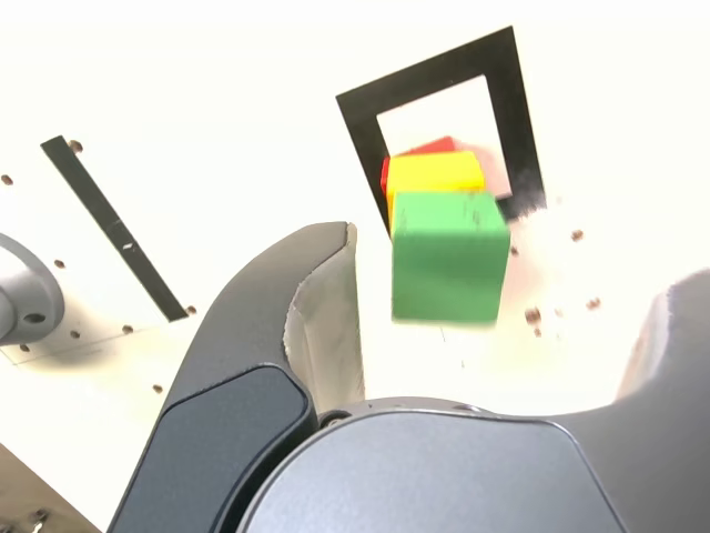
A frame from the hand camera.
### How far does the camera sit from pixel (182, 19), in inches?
Close to 9.1 in.

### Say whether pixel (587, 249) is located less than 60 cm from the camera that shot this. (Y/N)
Y

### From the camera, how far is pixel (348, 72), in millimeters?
Close to 234 mm.

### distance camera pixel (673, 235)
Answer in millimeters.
About 260 mm.

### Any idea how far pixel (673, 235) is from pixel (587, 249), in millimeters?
About 49 mm.

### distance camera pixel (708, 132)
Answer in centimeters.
Maybe 22.9 cm.

